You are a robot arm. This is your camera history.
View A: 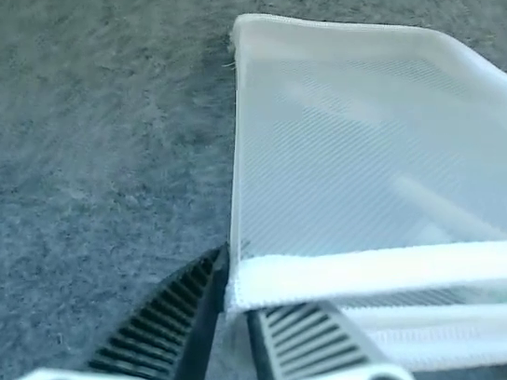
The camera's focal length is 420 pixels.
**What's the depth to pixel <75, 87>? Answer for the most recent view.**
Roughly 26.6 cm.

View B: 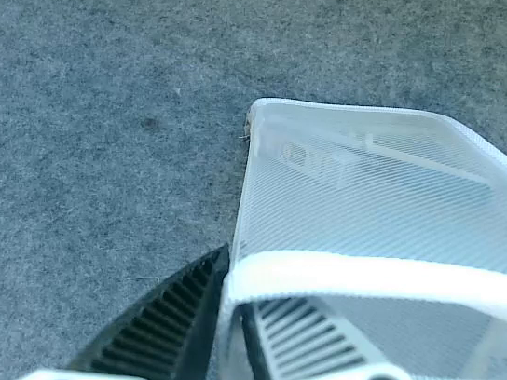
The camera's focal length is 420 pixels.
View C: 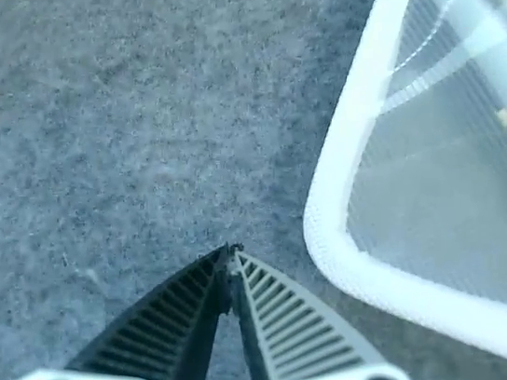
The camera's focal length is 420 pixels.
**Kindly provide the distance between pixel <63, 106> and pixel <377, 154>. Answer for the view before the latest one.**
Roughly 21.6 cm.

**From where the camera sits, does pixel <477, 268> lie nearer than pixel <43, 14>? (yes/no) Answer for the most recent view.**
Yes.

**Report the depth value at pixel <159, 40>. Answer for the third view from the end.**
Roughly 28.2 cm.

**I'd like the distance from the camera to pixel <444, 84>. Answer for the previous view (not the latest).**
Roughly 28.4 cm.

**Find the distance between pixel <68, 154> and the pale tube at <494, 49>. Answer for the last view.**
Roughly 15.8 cm.

